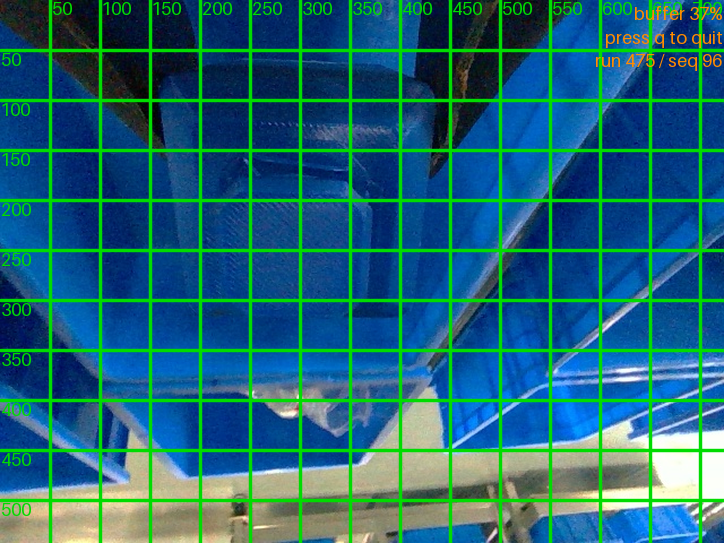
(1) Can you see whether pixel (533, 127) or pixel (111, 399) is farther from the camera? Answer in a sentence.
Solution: It's pixel (111, 399).
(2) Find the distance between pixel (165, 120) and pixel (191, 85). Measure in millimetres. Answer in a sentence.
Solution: The distance is about 7 mm.
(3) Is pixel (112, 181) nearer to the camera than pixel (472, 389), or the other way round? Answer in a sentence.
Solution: I'd say pixel (112, 181).
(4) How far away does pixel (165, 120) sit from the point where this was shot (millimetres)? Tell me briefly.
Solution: About 70 mm from the camera.
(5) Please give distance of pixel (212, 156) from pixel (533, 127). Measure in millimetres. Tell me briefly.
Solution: 234 mm
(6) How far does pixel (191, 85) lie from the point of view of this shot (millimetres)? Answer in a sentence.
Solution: That's 70 mm.
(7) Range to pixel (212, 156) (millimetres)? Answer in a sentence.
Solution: I'd say 69 mm.
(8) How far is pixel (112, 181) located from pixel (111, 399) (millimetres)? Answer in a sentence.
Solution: The distance is about 226 mm.
